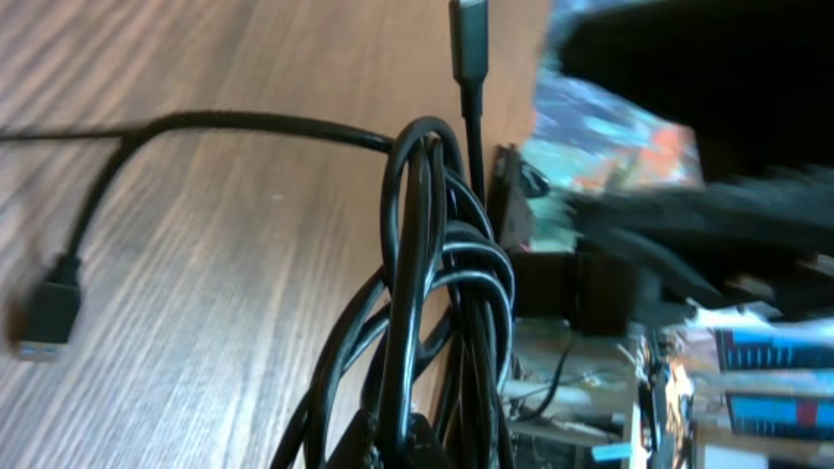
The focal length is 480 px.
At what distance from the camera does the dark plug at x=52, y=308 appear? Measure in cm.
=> Measured from the camera, the dark plug at x=52, y=308 is 17.6 cm away.
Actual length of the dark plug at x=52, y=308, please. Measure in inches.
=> The span of the dark plug at x=52, y=308 along its longest direction is 1.5 in.
